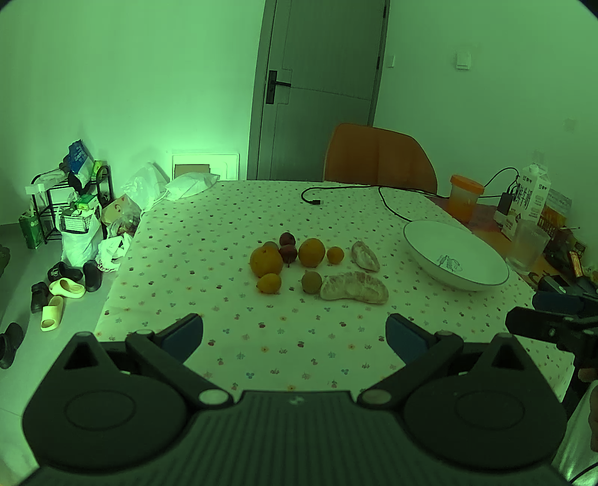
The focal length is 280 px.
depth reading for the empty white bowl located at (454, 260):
44.3 centimetres.
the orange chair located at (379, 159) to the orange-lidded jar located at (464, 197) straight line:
42.8 centimetres.
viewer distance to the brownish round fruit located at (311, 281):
33.1 centimetres.
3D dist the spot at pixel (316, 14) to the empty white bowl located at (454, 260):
183.2 centimetres.
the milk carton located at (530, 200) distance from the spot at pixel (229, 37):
178.8 centimetres.
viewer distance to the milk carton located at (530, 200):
52.0 centimetres.
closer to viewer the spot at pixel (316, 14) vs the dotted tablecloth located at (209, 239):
The dotted tablecloth located at (209, 239).
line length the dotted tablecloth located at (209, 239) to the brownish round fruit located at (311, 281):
18.2 centimetres.
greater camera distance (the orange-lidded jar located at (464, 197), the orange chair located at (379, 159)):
The orange chair.
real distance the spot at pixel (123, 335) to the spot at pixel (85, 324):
122.7 centimetres.
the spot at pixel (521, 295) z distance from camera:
37.5 centimetres.
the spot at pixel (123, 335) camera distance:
23.4 centimetres.
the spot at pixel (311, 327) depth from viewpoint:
28.9 centimetres.
